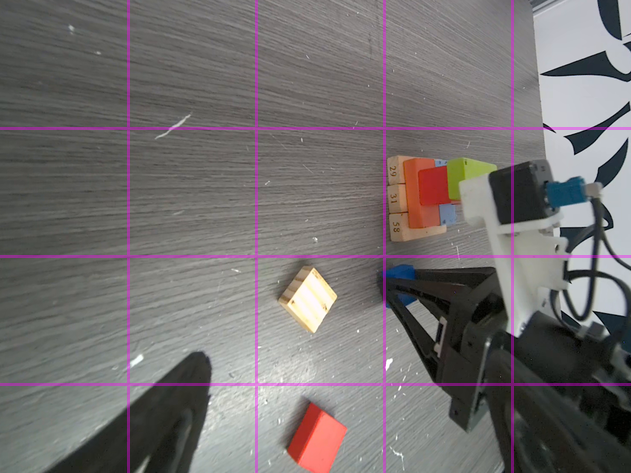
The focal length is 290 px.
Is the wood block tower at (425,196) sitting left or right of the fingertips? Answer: Right.
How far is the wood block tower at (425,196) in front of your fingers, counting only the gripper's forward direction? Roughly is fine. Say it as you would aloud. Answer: Sixteen centimetres.
